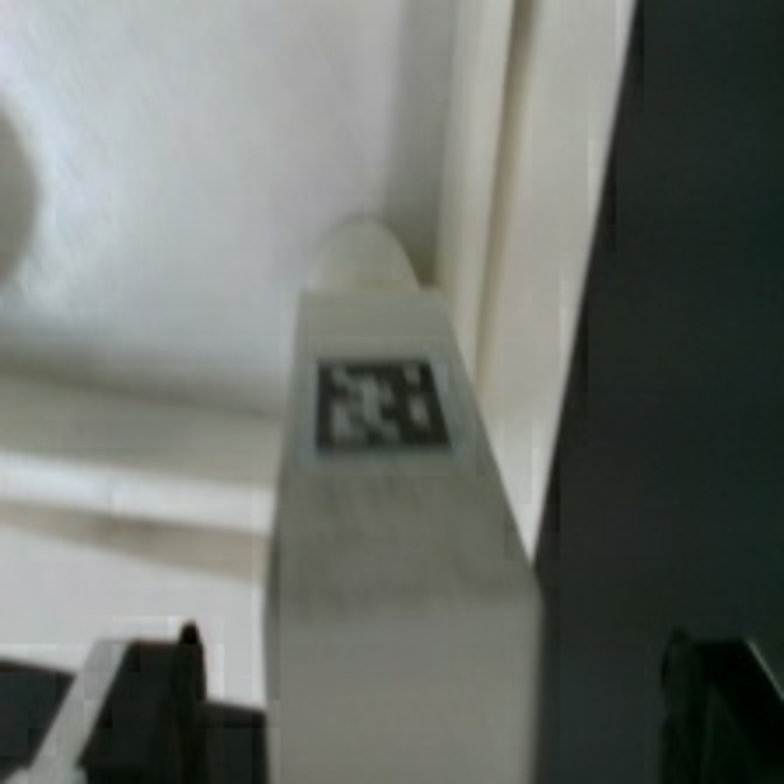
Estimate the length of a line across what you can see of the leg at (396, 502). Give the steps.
Physical span ~ 3.1 cm
Endpoints: (278, 502), (505, 502)
Span in the image = 505 - 278 = 227 px
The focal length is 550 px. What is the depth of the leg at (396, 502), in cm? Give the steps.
Depth = focal length * physical span / span in the image = 550 * 3.1 / 227 = 7.5 cm
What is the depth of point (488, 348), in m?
0.129
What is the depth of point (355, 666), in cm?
6.4
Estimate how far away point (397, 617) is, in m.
0.063
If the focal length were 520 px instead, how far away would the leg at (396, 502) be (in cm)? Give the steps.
Depth = focal length * physical span / span in the image = 520 * 3.1 / 227 = 7.1 cm
